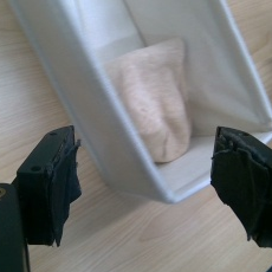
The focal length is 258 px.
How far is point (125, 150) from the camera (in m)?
0.153
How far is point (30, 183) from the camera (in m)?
0.071
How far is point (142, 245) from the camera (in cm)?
24.4
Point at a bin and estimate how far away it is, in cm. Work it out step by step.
Position in the image: (105, 142)
Endpoints: (70, 114), (236, 26)
Span in pixels = sqrt((236 - 70)**2 + (114 - 26)**2) = 188 px
True span ~ 14.1 cm
Depth = focal length * true span / span in pixels = 258 * 14.1 / 188 = 19.3 cm
